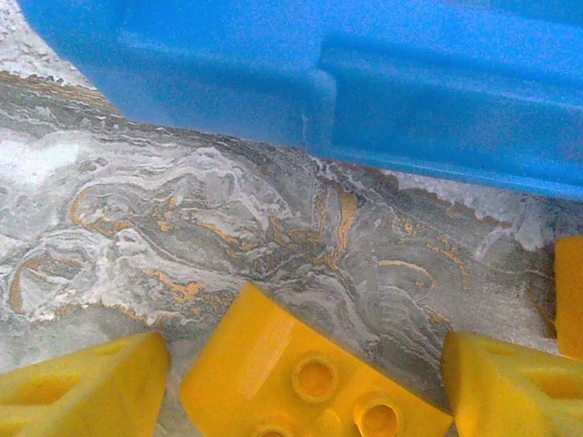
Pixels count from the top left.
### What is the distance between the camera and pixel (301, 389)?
About 7.3 centimeters from the camera.

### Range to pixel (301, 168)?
That's 10.2 centimeters.

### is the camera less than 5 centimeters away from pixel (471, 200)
No.

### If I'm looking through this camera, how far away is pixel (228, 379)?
7.6 centimeters, roughly.

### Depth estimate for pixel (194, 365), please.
8.6 centimeters.

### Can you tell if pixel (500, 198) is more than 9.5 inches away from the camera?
No.

